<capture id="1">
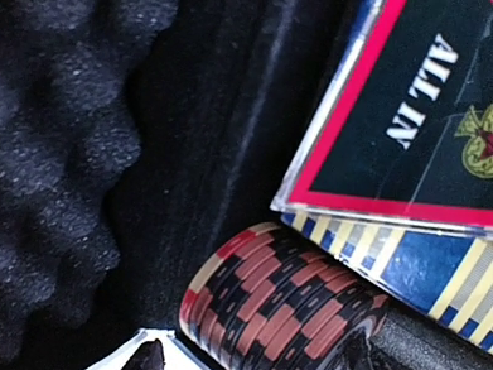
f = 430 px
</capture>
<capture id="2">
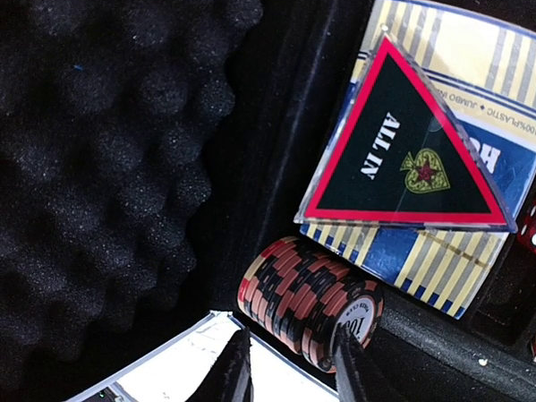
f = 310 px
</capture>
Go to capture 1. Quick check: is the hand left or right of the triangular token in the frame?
left
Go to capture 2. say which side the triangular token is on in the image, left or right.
right
